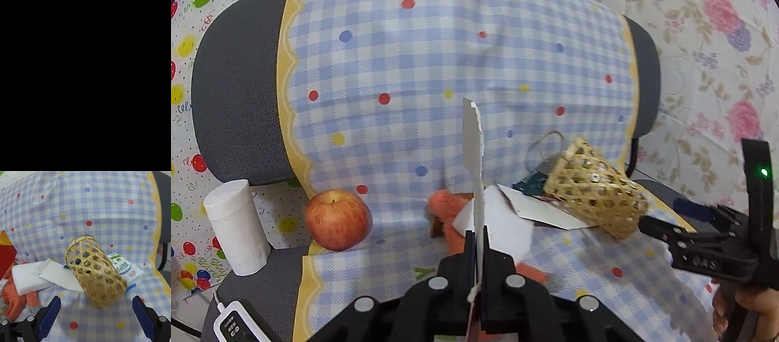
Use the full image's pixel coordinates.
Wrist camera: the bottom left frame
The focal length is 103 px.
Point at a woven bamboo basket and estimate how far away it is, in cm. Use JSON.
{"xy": [95, 273], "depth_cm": 16.8}
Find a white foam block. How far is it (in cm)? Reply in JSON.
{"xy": [29, 278], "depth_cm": 19.5}
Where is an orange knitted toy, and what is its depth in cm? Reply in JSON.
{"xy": [13, 299], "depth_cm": 16.0}
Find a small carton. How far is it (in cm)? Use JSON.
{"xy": [124, 268], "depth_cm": 24.7}
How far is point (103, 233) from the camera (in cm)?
26.6
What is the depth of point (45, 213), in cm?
22.6
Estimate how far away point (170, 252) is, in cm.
39.3
